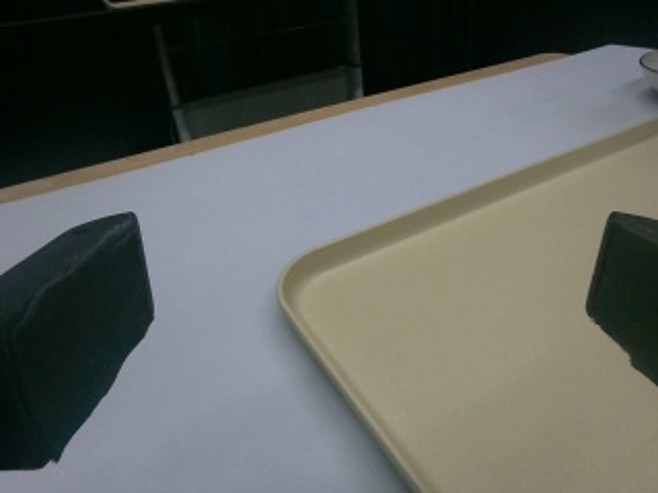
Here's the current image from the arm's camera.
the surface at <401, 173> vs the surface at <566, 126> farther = the surface at <566, 126>
